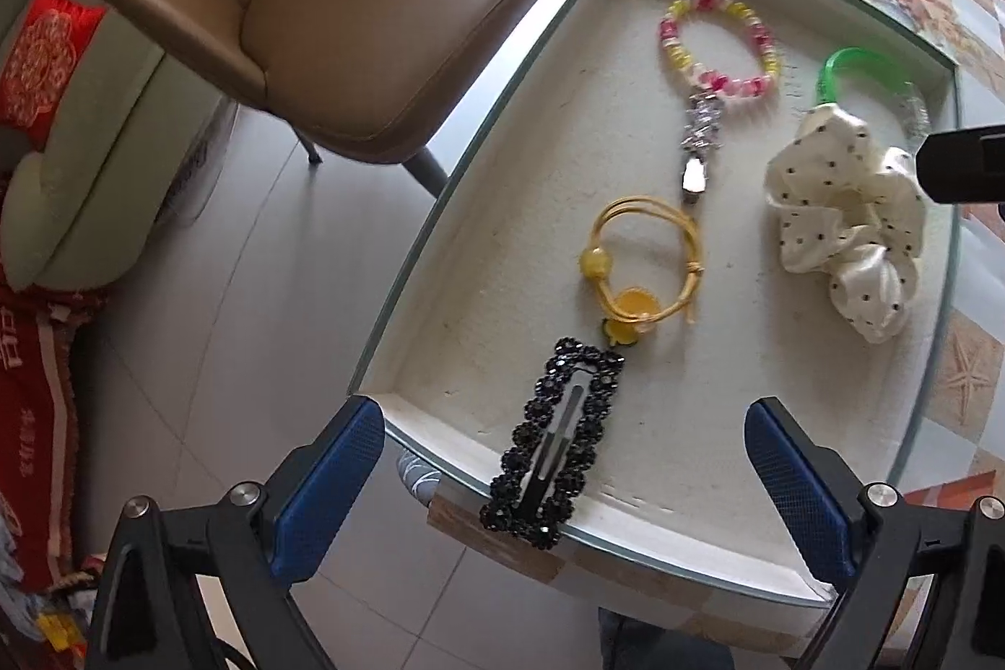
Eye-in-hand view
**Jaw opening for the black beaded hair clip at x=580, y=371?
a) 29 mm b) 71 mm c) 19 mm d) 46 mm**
a) 29 mm

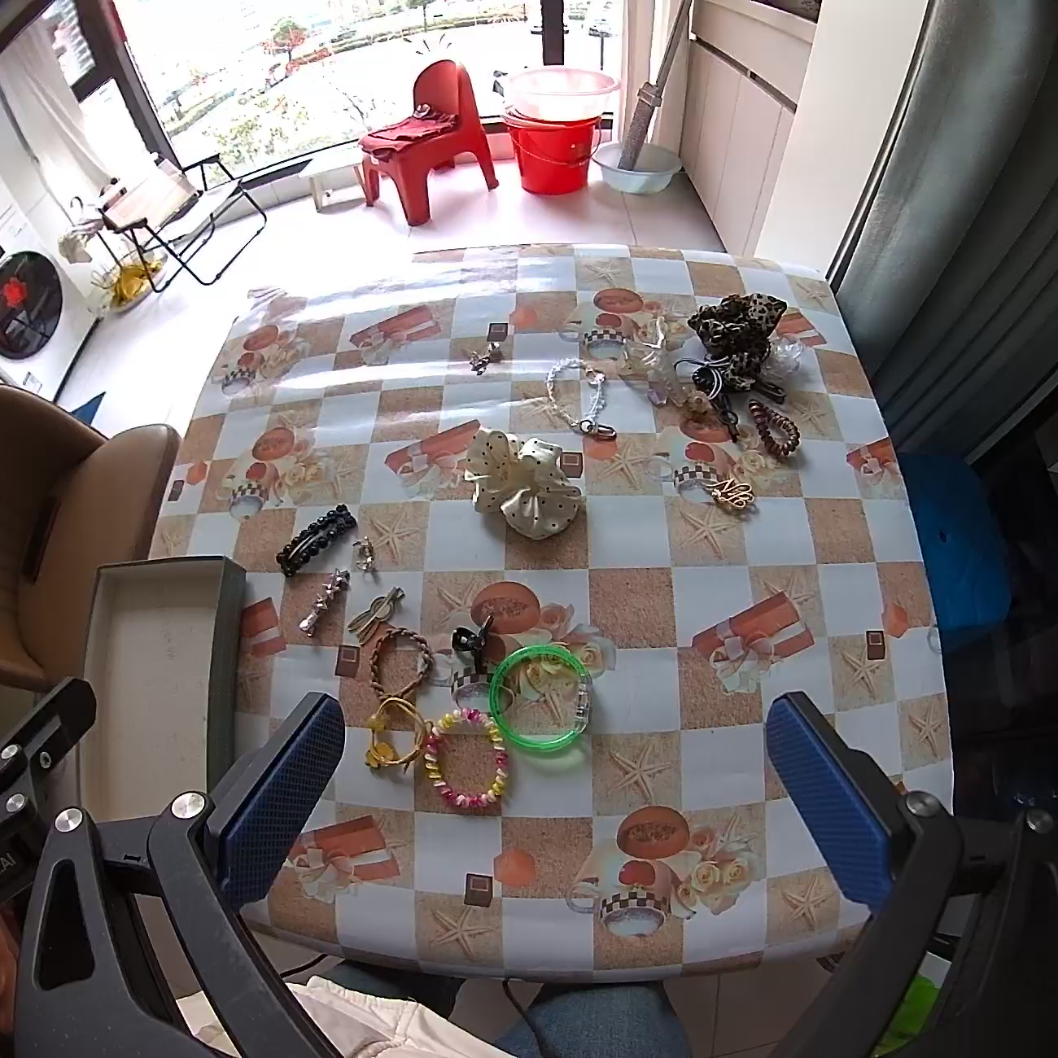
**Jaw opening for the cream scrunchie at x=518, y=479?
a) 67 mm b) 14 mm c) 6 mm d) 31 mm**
a) 67 mm

